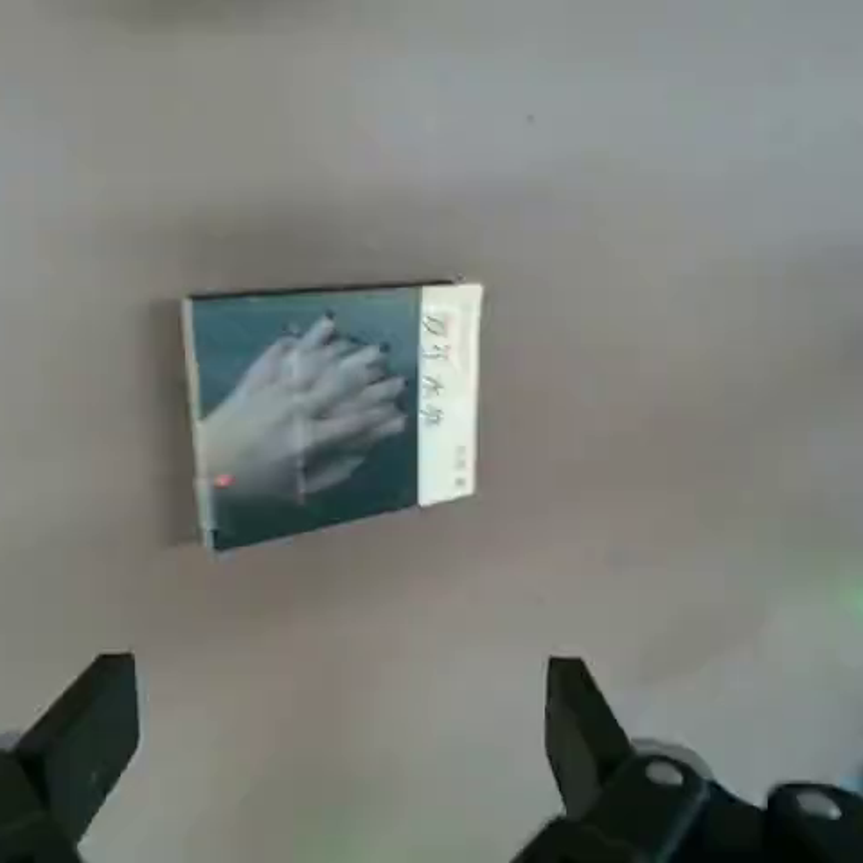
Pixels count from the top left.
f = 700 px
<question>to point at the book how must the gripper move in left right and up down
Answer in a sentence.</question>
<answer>Aiming the tool tip at the book without moving forward requires 0.030 metres left and 0.041 metres up.</answer>
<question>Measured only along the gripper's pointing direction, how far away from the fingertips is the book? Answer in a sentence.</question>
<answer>Along the gripper's pointing direction, the book lies ahead of the fingertips by 0.320 metres.</answer>
